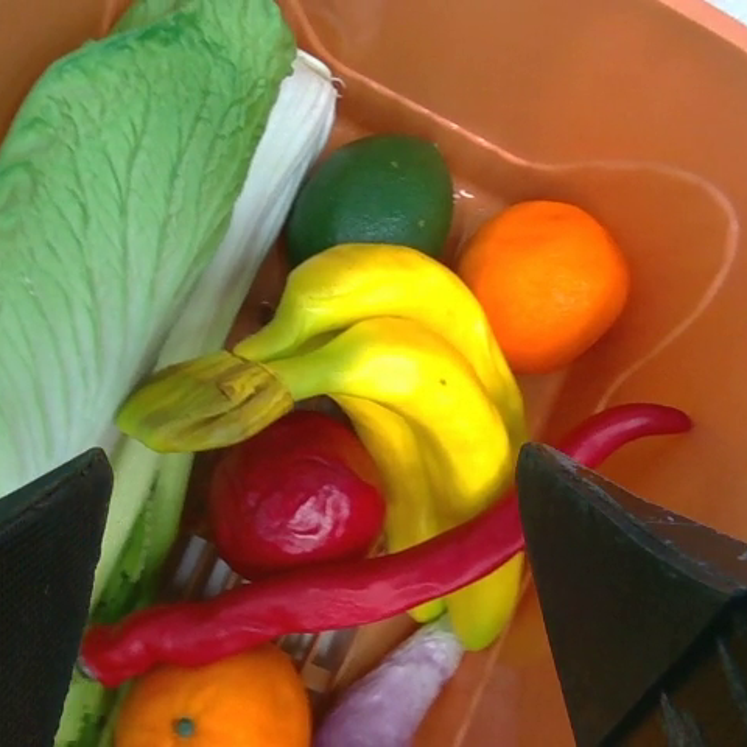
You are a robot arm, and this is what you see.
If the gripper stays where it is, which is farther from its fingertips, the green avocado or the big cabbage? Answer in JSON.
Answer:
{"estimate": "green avocado"}
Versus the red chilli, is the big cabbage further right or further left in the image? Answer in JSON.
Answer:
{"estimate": "left"}
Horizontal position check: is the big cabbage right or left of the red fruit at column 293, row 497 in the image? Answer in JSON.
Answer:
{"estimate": "left"}
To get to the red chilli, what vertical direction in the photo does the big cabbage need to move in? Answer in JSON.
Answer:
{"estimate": "down"}
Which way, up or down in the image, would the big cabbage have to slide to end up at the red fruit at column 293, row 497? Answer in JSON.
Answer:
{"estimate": "down"}
